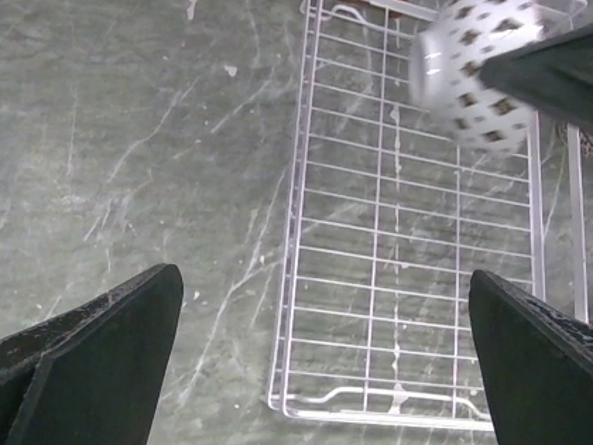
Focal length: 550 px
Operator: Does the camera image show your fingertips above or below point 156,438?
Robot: In the camera image, the fingertips are above point 156,438.
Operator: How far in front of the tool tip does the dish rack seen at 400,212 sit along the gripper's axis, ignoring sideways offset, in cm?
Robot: Still 28.2 cm.
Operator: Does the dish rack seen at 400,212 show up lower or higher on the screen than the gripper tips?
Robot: In the picture, the dish rack seen at 400,212 appears higher than the gripper tips.
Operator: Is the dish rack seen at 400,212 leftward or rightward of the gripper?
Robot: I'm going with right.
